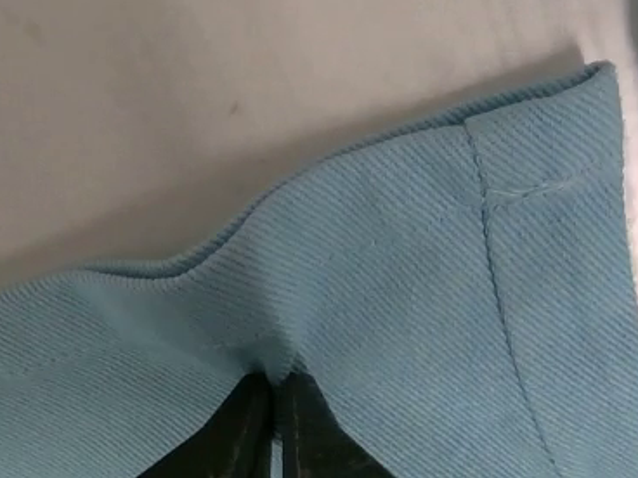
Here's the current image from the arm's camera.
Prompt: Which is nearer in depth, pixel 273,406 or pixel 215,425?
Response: pixel 215,425

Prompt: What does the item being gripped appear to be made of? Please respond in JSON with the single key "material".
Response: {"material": "woven fabric"}

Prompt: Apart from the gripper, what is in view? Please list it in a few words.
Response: Light blue stitched cloth, pale surface

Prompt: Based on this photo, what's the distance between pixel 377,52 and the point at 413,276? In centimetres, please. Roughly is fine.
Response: roughly 4 cm

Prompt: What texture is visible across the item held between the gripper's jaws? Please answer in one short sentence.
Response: It displays fine diagonal ribbing.

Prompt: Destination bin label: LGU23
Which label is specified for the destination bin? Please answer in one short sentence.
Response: The destination bin label is LGU23.

